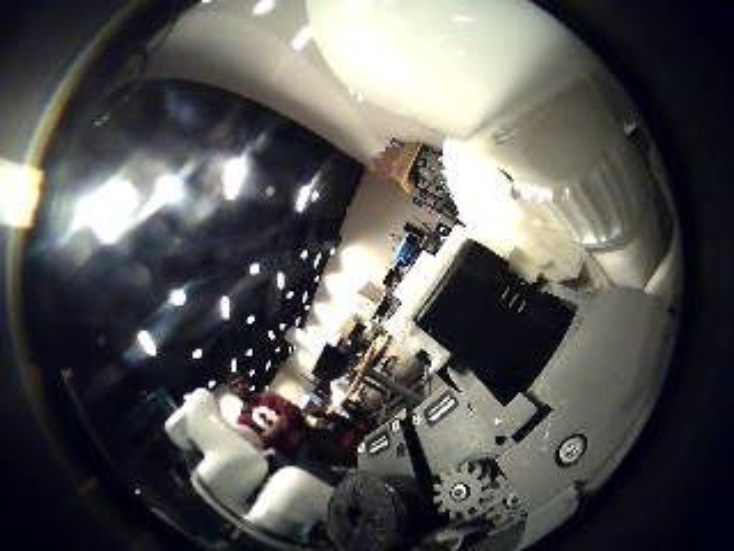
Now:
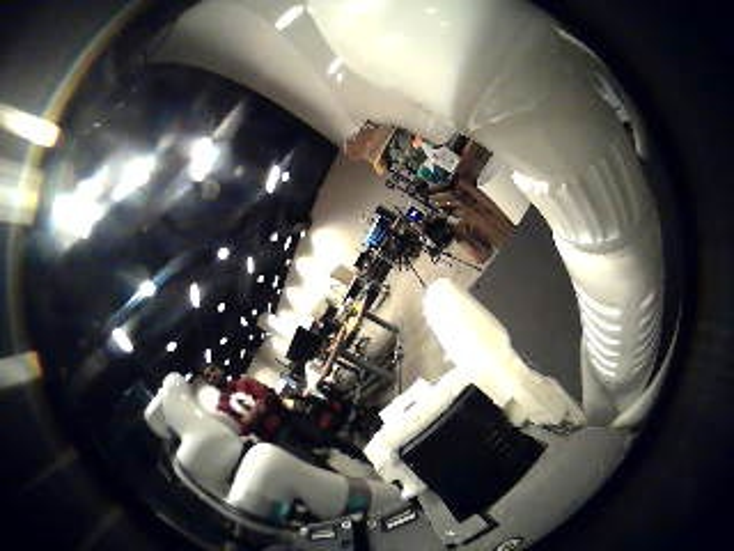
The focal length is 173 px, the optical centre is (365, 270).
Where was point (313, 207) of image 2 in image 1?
[342, 226]
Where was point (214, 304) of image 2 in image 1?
[243, 316]
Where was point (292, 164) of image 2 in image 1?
[320, 183]
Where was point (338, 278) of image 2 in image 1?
[366, 296]
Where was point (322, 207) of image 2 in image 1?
[351, 226]
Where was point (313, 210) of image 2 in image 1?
[342, 228]
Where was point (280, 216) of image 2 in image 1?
[310, 234]
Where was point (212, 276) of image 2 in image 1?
[242, 290]
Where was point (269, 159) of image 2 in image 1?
[297, 177]
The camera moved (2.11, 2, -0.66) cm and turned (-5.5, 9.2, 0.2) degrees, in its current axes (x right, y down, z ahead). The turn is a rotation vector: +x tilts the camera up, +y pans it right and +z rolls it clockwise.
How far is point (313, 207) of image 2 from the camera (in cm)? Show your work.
Match in image 1: (342, 226)
Lens distortion: small
With the camera's turn undone = (342, 226) rotated by (5.5, -9.2, -0.2) degrees = (311, 206)
Disparity in x = 311 - 313 = -2 px, too small to triangulate
Depth by eye ~ 593.5 cm
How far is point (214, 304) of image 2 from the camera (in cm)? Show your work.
Match in image 1: (243, 316)
Lens distortion: too large to triangulate
Depth by eye ~ 370.4 cm
